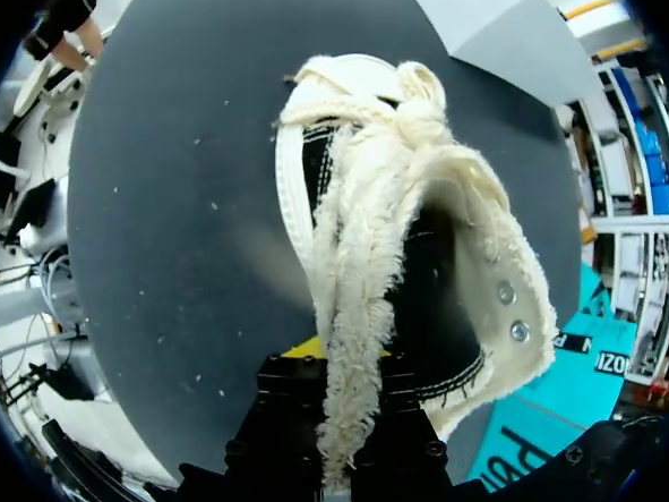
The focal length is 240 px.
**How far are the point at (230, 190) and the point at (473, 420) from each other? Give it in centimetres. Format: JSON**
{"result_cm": 33.0}

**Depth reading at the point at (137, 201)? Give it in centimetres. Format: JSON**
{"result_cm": 10.9}

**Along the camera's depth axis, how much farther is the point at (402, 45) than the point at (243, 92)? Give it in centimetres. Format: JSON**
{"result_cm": 3.0}

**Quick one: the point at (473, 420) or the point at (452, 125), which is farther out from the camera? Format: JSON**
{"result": "point at (473, 420)"}

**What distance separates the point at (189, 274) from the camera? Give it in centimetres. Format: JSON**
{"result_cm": 12.1}

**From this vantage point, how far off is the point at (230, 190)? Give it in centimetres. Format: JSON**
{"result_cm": 12.6}

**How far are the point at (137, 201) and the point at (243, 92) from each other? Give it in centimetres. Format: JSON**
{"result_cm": 9.7}

